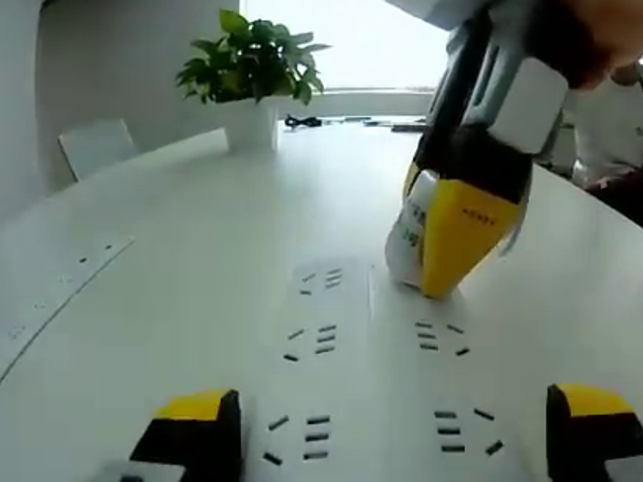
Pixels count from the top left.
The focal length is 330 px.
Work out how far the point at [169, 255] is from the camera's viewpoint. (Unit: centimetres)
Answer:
27.6 cm
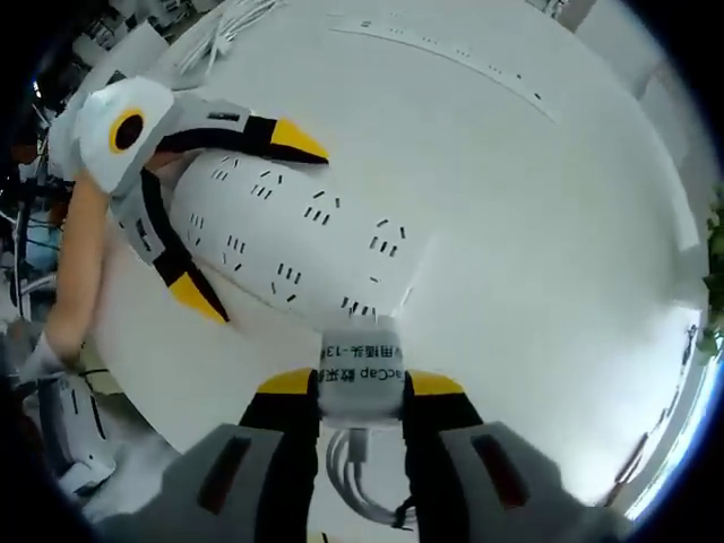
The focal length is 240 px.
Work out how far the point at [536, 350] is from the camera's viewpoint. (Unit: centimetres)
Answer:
16.7 cm
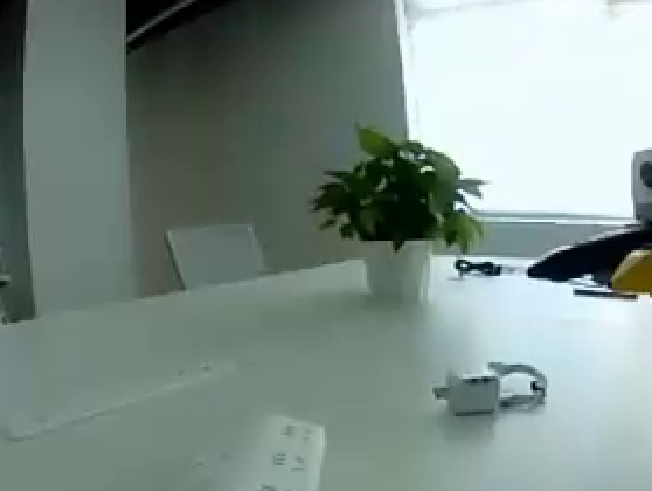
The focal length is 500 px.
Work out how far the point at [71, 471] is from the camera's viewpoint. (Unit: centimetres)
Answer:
31.8 cm
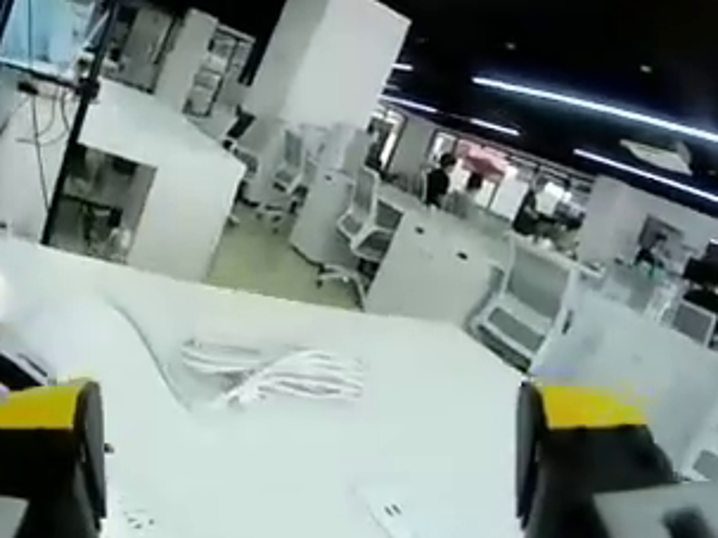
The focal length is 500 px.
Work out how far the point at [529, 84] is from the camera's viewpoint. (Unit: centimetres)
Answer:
468.9 cm
